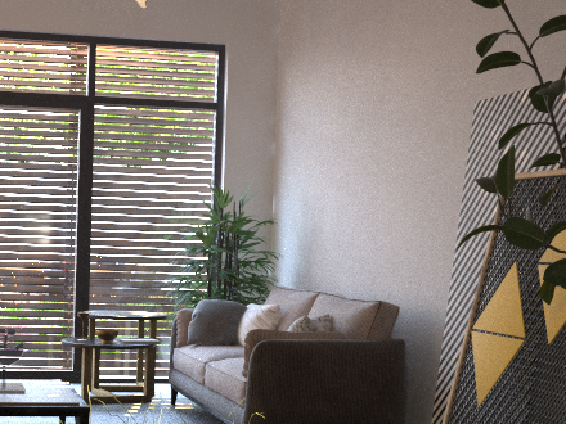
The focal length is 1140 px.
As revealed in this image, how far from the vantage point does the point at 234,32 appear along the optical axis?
9.78m

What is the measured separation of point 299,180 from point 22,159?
231cm

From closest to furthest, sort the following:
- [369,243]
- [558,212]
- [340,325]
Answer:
[558,212] → [340,325] → [369,243]

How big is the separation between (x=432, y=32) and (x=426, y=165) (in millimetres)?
771

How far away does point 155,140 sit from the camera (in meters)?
9.73

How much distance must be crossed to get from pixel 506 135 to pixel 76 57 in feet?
19.3

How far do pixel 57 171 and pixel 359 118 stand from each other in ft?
9.37

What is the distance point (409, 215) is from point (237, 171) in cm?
294

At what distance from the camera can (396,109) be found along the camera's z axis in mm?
7353

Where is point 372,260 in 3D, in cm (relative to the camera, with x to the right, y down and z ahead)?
(58, 32, 762)

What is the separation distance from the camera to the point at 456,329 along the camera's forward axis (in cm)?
611

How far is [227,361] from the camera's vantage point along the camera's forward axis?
23.6ft

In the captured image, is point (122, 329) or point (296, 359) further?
point (122, 329)

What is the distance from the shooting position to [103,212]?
31.5ft

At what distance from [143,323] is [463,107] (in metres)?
3.86

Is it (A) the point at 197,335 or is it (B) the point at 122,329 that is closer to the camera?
(A) the point at 197,335

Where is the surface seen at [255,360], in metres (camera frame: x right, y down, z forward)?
(-0.15, 0.83, 6.32)

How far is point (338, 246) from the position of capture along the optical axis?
824 cm

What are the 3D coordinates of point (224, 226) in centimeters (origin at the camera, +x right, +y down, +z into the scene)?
(-46, 12, 900)

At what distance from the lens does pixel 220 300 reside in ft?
28.7

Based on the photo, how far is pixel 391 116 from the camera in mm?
7425

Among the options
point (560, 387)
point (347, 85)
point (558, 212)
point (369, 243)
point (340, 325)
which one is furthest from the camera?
point (347, 85)

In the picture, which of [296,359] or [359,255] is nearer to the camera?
[296,359]
